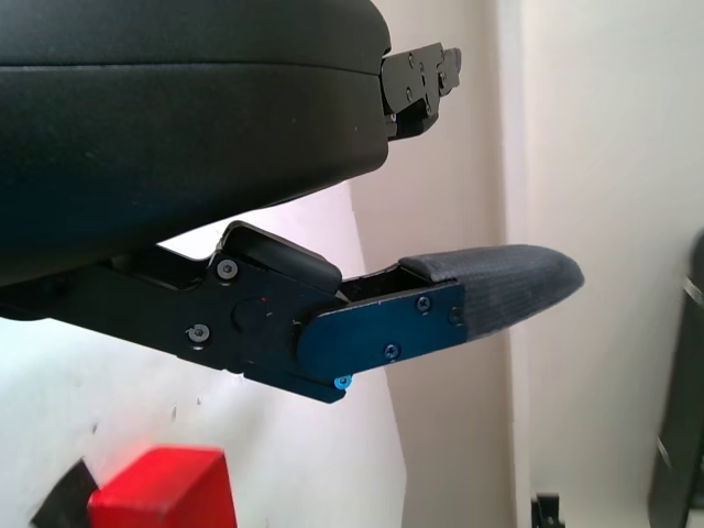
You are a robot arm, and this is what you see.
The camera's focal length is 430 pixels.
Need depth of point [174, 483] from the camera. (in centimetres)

17.0 centimetres

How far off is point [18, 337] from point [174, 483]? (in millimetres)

80 millimetres

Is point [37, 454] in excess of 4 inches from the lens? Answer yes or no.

Yes

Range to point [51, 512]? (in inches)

6.1 inches

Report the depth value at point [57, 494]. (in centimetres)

15.8 centimetres

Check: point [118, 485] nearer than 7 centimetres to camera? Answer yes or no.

No

